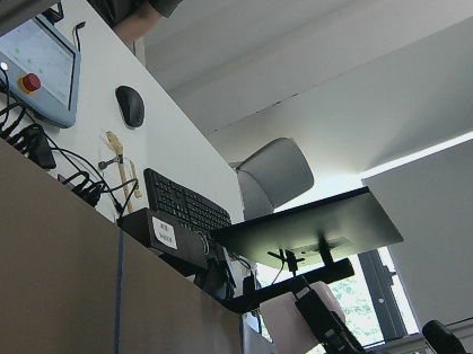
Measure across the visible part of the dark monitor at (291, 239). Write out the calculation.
True size ~ 31.2 cm
Edge pixels: (241, 254), (385, 213)
Size in pixels = sqrt((385 - 241)**2 + (254 - 213)**2) = 150 px
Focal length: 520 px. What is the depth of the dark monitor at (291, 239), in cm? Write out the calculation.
Depth = focal length * true size / size in pixels = 520 * 31.2 / 150 = 108.2 cm
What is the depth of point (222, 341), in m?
0.972
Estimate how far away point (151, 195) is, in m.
1.163
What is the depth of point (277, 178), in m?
2.438
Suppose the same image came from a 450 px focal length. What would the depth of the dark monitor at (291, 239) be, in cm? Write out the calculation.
Depth = focal length * true size / size in pixels = 450 * 31.2 / 150 = 93.6 cm
